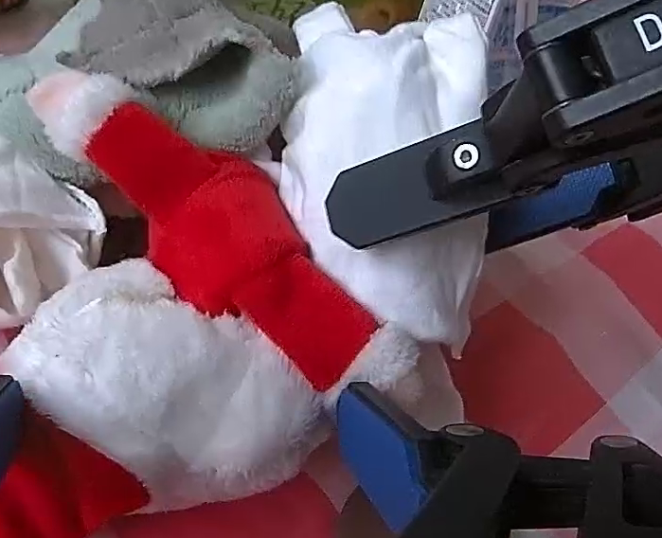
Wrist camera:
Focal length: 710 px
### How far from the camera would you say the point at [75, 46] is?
About 0.192 metres.

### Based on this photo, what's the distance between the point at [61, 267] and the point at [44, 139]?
0.037 metres

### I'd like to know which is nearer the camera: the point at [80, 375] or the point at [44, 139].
Closer: the point at [80, 375]

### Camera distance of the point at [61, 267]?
I'd estimate 0.178 metres.

